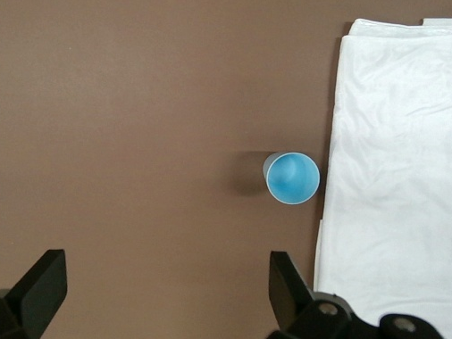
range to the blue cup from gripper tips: 45.0 cm
